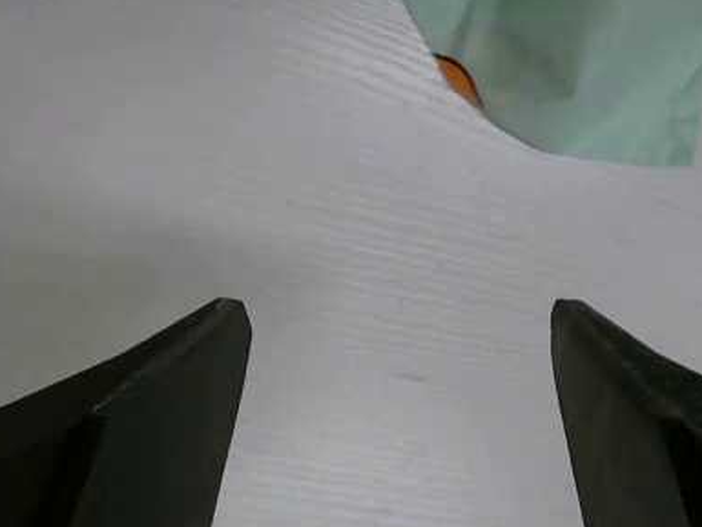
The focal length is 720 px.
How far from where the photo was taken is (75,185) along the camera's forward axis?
0.223 m

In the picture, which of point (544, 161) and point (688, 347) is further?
point (688, 347)

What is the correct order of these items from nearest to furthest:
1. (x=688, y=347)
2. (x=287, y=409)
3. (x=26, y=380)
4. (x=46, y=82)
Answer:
(x=46, y=82)
(x=26, y=380)
(x=287, y=409)
(x=688, y=347)

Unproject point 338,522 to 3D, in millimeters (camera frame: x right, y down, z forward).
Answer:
(-4, 96, 271)

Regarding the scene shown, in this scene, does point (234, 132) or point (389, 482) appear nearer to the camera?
point (234, 132)

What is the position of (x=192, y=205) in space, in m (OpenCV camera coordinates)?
(-0.050, -0.019, 0.231)

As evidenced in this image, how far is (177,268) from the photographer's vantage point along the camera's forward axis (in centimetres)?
23.5

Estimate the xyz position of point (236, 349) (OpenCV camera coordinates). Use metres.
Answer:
(-0.023, 0.017, 0.148)

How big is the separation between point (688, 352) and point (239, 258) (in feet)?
0.615

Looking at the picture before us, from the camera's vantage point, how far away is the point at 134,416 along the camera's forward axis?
96 millimetres

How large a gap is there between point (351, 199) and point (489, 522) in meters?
0.144

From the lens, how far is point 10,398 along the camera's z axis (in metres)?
0.235

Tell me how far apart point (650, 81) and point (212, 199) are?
16.3 cm

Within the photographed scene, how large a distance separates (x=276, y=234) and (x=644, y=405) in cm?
16.7

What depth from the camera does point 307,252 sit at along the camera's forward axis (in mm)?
243

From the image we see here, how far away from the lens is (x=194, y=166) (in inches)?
8.99

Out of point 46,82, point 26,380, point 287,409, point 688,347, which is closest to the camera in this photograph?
point 46,82

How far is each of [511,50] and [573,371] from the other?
0.150m

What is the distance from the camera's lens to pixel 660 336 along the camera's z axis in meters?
0.282

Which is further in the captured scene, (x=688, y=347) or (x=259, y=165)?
(x=688, y=347)

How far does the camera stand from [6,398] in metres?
0.235

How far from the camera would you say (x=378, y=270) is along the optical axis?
24.9 centimetres

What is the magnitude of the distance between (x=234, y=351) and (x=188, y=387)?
2.9cm
